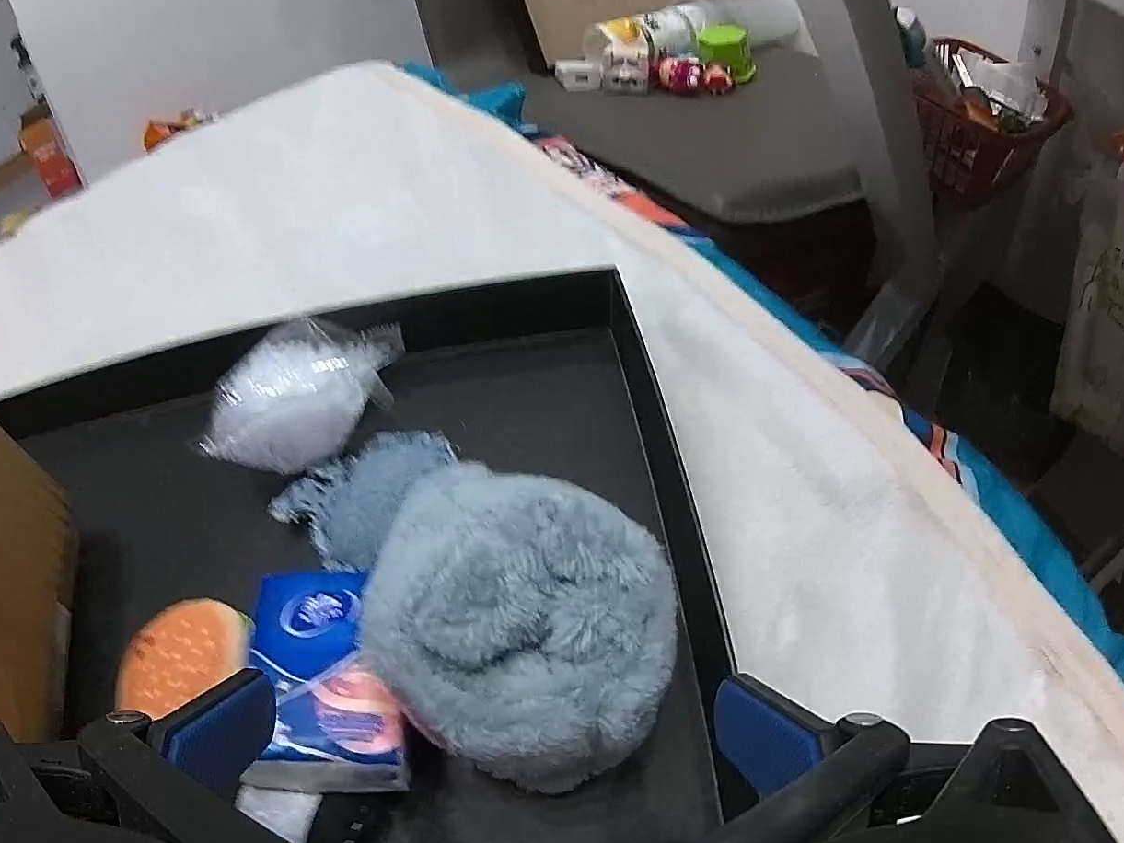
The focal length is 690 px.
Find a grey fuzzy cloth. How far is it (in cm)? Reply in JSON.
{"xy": [517, 603], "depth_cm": 15.6}
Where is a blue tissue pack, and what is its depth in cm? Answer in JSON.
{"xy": [338, 723], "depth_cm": 17.0}
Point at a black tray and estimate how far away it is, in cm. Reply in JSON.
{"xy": [532, 375], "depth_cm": 27.0}
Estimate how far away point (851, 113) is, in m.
0.32
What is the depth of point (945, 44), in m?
0.38
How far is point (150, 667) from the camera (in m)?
0.19
